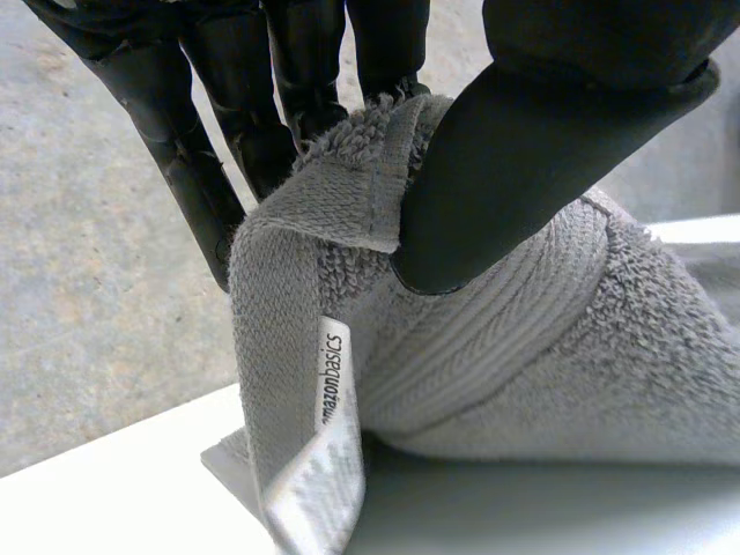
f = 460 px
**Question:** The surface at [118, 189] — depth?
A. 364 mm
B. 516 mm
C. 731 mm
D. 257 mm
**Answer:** B

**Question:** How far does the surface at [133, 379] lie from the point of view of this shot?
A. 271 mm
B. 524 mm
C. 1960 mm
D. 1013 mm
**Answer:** B

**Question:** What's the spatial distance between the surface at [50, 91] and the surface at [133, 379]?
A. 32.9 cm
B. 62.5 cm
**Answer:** A

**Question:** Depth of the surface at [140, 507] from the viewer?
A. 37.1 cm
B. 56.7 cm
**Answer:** A

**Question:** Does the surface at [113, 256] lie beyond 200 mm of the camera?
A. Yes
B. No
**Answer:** A

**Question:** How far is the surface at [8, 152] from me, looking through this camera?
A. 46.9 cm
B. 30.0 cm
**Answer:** A

